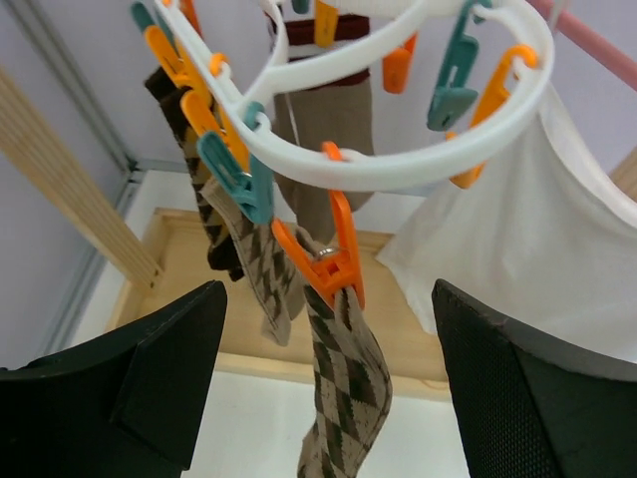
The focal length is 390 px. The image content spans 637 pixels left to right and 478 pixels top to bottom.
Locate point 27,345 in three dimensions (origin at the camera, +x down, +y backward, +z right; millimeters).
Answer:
(166, -604, -453)

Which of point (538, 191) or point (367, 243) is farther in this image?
point (367, 243)

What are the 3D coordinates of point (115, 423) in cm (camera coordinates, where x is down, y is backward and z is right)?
(3.6, -7.6, -4.0)

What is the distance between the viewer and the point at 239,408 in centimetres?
54.2

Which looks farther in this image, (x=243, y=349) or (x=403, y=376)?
(x=243, y=349)

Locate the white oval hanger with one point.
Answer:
(398, 165)

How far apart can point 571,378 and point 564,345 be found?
0.03 metres

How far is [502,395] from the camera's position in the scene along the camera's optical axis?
0.292 feet

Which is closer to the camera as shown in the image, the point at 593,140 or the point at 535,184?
the point at 535,184

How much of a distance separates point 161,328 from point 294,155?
0.06 meters

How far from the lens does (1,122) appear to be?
0.32 metres

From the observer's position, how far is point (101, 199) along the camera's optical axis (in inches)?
17.99

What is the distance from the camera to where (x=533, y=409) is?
7.5 cm

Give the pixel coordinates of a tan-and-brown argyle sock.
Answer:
(343, 390)

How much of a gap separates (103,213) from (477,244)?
445mm

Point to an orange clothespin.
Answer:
(333, 263)

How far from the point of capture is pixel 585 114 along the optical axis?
1.812ft

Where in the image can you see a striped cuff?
(343, 28)

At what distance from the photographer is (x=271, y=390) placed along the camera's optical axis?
1.816ft

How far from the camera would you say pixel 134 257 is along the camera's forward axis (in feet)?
1.80

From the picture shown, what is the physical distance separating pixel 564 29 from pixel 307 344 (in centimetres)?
47.7

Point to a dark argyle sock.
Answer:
(213, 221)
